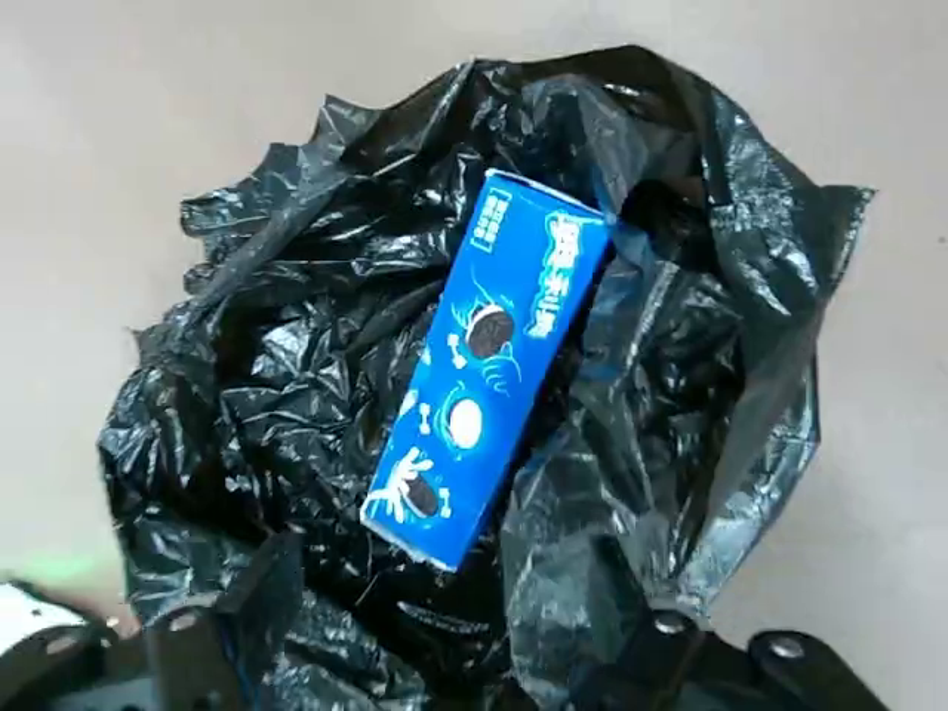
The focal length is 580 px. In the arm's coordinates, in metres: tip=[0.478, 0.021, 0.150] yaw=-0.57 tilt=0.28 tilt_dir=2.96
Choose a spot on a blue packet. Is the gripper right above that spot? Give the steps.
Blue packet: pixel (535, 243)
Spot straight below the gripper: (516, 435)
Offset right in the image ≈ 0.008 m
Offset up in the image ≈ 0.079 m
Image right, in the arm's axes = (cos(yaw), sin(yaw)) = (cos(-0.57), sin(-0.57)) = (0.842, -0.540)
Image up, in the arm's axes = (-sin(yaw), cos(yaw)) = (0.540, 0.842)
Move = offset right · image right + offset up · image up = 0.008 · (0.842, -0.540) + 0.079 · (0.540, 0.842) = (0.049, 0.062) m
Goal = tip + move = (0.478, 0.021) + (0.049, 0.062) = (0.527, 0.083) m
Distance to move = √(0.049² + 0.062²) = 0.079 m
Lined up (within 0.02 m)? 0.079 ≥ 0.02, so no
